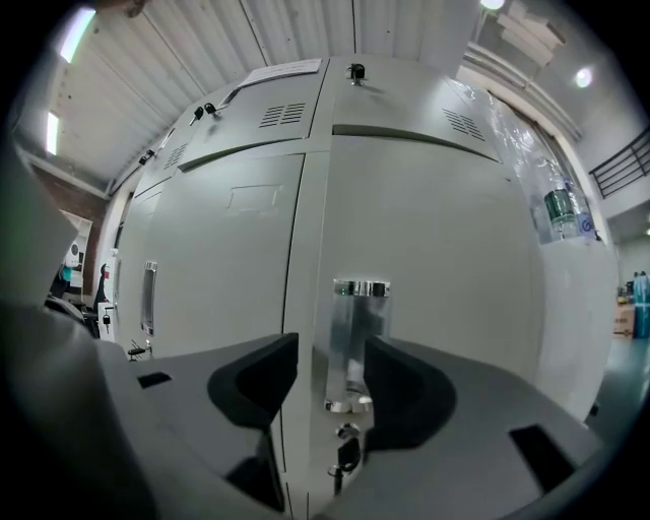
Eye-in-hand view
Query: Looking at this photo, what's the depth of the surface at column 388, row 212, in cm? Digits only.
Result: 13.3
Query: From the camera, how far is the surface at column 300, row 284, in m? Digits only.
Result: 0.135
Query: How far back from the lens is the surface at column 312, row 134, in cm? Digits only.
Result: 16.9
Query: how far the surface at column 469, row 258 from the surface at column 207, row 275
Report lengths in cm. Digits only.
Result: 27.2
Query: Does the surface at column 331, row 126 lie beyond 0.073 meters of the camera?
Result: Yes.
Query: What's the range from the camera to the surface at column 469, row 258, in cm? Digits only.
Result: 11.5
